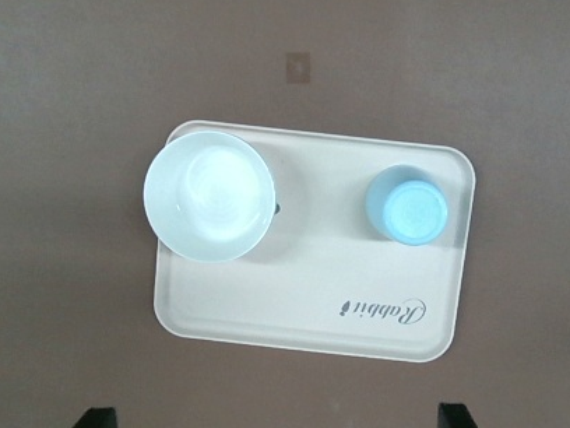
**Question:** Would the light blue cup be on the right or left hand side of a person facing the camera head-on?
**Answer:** Left.

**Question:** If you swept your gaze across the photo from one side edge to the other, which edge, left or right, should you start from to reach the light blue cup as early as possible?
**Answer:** Right.

